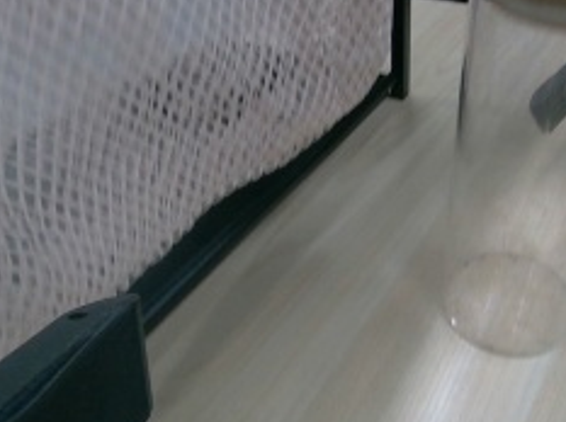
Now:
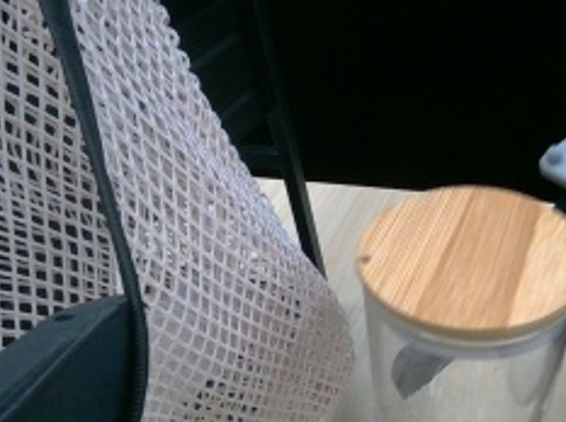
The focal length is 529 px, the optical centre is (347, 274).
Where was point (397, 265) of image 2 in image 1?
out of view
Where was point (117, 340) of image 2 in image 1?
on the gripper
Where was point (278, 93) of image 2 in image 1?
out of view
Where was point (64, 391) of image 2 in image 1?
on the gripper
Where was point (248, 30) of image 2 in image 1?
out of view
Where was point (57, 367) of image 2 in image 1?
on the gripper
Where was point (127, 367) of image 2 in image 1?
on the gripper
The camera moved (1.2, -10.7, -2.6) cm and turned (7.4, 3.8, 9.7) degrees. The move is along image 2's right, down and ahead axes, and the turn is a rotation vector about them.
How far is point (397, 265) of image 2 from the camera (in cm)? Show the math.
In image 1: out of view, so can't triangulate
Estimated depth ≈ 15.2 cm
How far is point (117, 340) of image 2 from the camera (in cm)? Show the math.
In image 1: it moves with the camera, so can't triangulate
Estimated depth ≈ 8.2 cm
